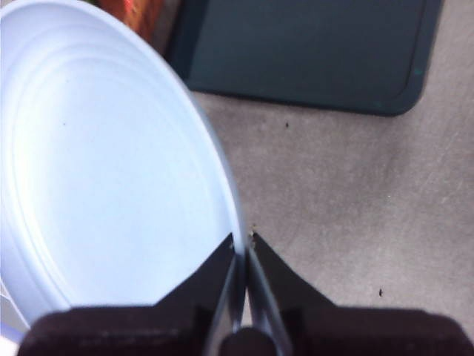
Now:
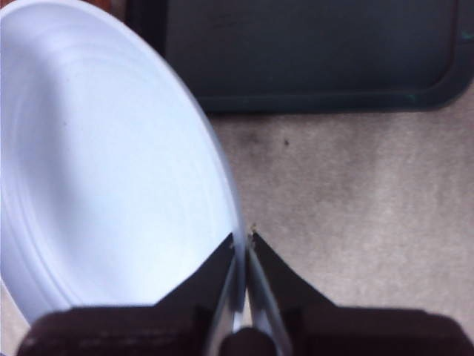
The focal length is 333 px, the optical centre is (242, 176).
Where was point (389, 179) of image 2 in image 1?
[355, 158]
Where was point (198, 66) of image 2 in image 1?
[229, 61]
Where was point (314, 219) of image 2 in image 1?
[298, 181]
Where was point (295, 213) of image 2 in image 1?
[284, 176]
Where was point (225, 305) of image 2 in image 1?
on the gripper
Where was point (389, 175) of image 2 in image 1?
[355, 155]
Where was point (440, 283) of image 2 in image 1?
[378, 230]
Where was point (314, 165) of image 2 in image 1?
[304, 142]
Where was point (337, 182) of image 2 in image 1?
[319, 156]
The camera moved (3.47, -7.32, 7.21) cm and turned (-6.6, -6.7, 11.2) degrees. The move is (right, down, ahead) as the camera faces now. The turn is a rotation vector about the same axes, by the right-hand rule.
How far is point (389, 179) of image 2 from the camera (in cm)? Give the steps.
Same point in image 1: (355, 158)
Lens distortion: small
Corrected for the turn = (355, 158) rotated by (6.6, 6.7, -11.2) degrees = (393, 90)
Disparity in y = 90 - 179 = -89 px
Pixels from centre = 90 - 176 = -86 px
Depth = (focal length * move down - pixels from centre * move ahead) / disparity = (333 * (-7.32) - (-86) * 7.21) / (-89) = (-2437.56 - (-620.06)) / (-89) = -1817.5 / (-89) = 20.4 cm
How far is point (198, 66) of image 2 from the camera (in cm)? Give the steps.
Same point in image 1: (229, 61)
Lens distortion: small
Corrected for the turn = (229, 61) rotated by (6.6, 6.7, -11.2) degrees = (241, 18)
Disparity in y = 18 - 66 = -48 px
Pixels from centre = 18 - 176 = -158 px
Depth = (focal length * move down - pixels from centre * move ahead) / disparity = (333 * (-7.32) - (-158) * 7.21) / (-48) = (-2437.56 - (-1139.18)) / (-48) = -1298.38 / (-48) = 27.0 cm
